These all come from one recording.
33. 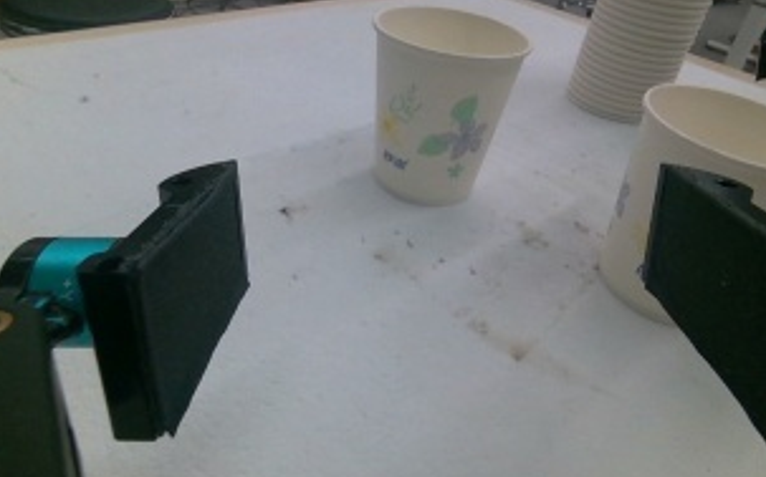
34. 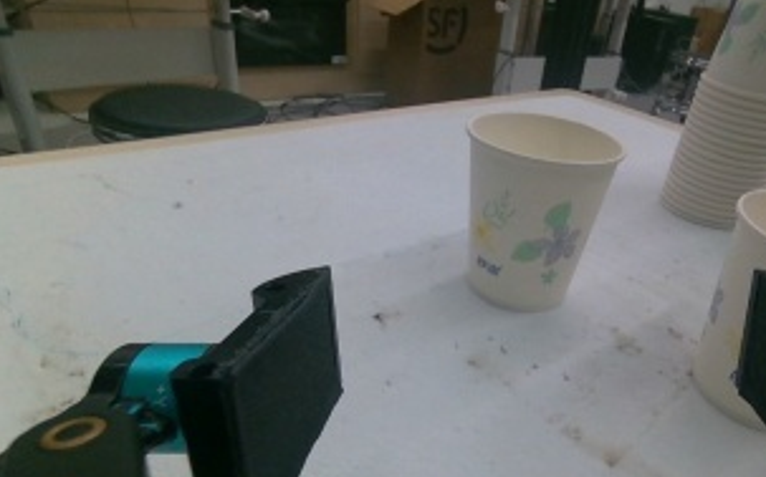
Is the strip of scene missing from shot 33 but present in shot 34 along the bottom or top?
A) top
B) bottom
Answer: A) top
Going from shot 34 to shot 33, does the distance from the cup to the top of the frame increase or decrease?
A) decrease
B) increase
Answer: A) decrease
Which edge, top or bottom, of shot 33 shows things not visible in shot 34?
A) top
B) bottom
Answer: B) bottom
